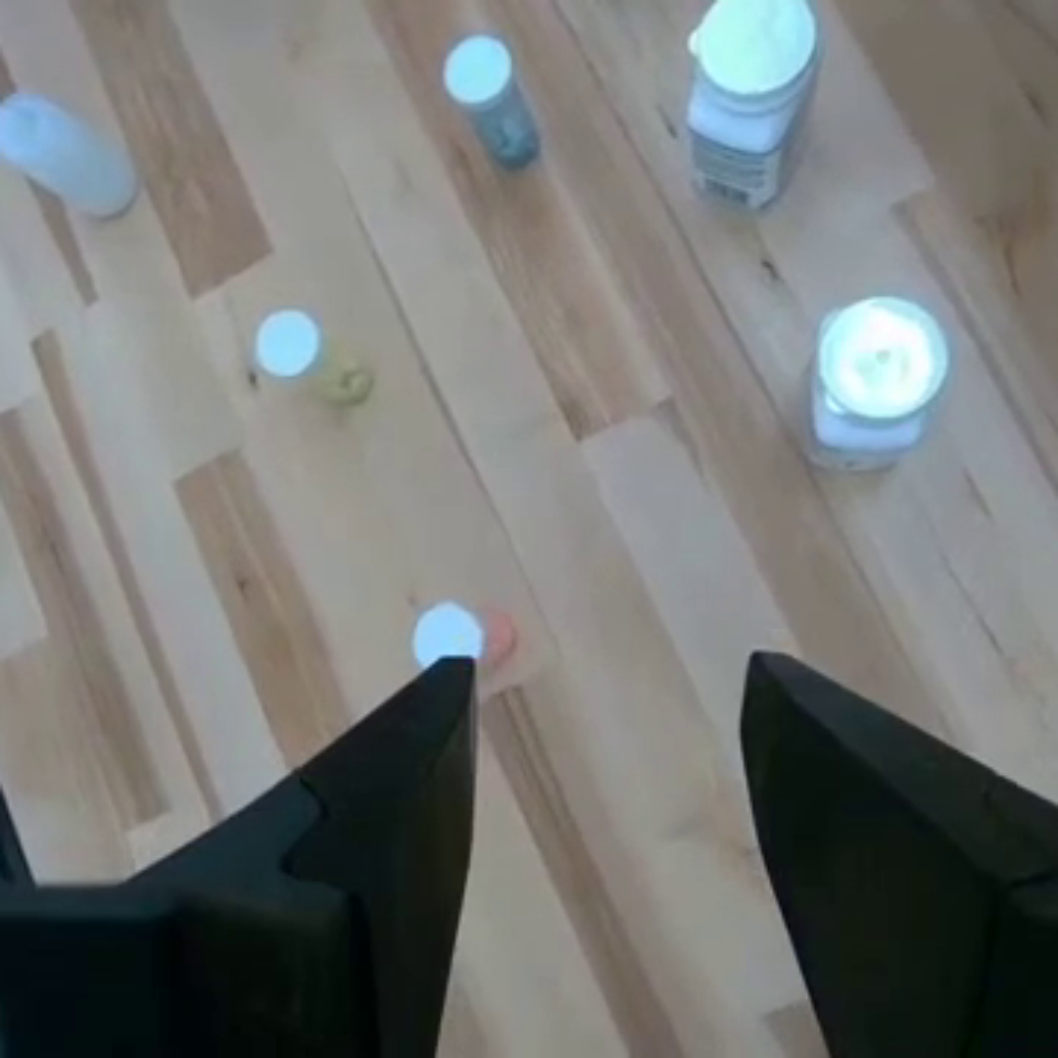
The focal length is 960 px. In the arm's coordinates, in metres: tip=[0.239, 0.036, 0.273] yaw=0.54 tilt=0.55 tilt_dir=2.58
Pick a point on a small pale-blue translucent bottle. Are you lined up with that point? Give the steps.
Small pale-blue translucent bottle: at (483, 77)
Where the gripper would land: (745, 673)
Offset right in the picture ~ -0.087 m
Offset up in the picture ~ 0.223 m
Picture right, in the arm's axes = (cos(yaw), sin(yaw)) = (cos(0.54), sin(0.54)) = (0.858, 0.514)
Picture up, in the arm's axes = (-sin(yaw), cos(yaw)) = (-0.514, 0.858)
Move = offset right * picture right + offset up * picture up = -0.087 * (0.858, 0.514) + 0.223 * (-0.514, 0.858) = (-0.189, 0.147) m
Target = tip + move = (0.239, 0.036) + (-0.189, 0.147) = (0.050, 0.183) m
Length of the move = sqrt((-0.189)**2 + 0.147**2) = 0.239 m
Lined up (within 0.02 m)? 0.239 >= 0.02, so no
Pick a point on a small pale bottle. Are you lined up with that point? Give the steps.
Small pale bottle: at (298, 357)
Where the gripper would land: (745, 673)
Offset right in the picture ~ -0.162 m
Offset up in the picture ~ 0.120 m
Picture right, in the arm's axes = (cos(yaw), sin(yaw)) = (cos(0.54), sin(0.54)) = (0.858, 0.514)
Picture up, in the arm's axes = (-sin(yaw), cos(yaw)) = (-0.514, 0.858)
Move = offset right * picture right + offset up * picture up = -0.162 * (0.858, 0.514) + 0.120 * (-0.514, 0.858) = (-0.201, 0.020) m
Target = tip + move = (0.239, 0.036) + (-0.201, 0.020) = (0.038, 0.056) m
Length of the move = sqrt((-0.201)**2 + 0.020**2) = 0.202 m
Lined up (within 0.02 m)? 0.202 >= 0.02, so no
